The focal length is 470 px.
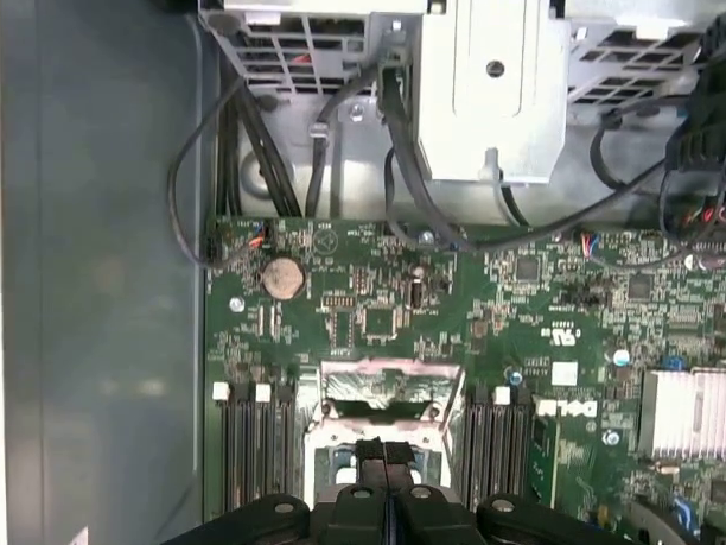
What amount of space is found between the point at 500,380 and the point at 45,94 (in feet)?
0.726

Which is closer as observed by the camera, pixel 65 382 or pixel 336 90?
pixel 65 382

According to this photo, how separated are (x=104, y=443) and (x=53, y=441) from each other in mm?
29

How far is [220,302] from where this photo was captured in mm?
239

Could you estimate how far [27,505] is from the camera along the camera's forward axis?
113 millimetres

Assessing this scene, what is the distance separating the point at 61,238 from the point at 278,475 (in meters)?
0.169

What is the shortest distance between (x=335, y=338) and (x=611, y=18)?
175 mm

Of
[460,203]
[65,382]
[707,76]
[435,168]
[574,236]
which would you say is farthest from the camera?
[460,203]

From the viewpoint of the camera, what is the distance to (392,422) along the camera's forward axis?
23.0 centimetres

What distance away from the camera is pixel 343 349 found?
0.241m

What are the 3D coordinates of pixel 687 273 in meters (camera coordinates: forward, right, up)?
(0.242, 0.168, -0.001)

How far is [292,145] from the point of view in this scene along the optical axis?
253 millimetres

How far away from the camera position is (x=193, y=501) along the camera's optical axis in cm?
23.5

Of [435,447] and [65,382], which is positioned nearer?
[65,382]

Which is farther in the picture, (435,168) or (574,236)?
(574,236)

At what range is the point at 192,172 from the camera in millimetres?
222

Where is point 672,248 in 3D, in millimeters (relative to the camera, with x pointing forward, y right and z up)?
(241, 159, 12)

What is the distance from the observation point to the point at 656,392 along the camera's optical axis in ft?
0.771

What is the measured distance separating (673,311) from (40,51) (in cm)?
28.3

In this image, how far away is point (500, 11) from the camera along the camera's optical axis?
15.2 centimetres

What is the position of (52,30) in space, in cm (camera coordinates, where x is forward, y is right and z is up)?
(12.0, -8.0, 6.2)

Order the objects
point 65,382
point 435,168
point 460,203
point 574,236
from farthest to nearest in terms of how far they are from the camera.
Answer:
point 460,203
point 574,236
point 435,168
point 65,382

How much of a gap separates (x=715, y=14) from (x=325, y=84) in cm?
15.2
